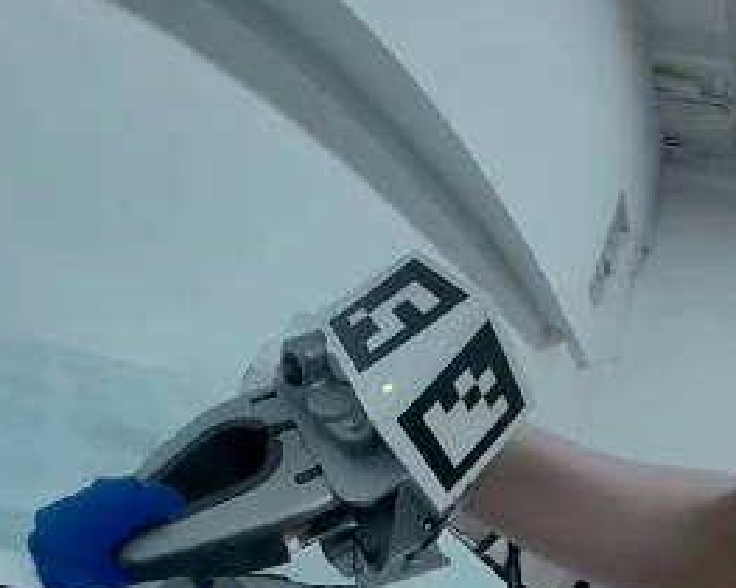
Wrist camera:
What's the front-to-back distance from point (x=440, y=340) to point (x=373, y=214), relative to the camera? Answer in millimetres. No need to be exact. Approx. 926 mm.
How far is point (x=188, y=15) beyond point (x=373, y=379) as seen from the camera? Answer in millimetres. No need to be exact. Approx. 468 mm.
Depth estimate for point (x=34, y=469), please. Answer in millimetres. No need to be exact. Approx. 278 mm.
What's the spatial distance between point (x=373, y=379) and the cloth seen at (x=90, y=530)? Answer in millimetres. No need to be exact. Approx. 133 mm.
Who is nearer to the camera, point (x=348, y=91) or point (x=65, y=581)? Point (x=65, y=581).
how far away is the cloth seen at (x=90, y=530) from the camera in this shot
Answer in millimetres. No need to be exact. Approx. 129 mm.
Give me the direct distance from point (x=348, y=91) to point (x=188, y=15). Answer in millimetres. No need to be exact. Approx. 372 mm.
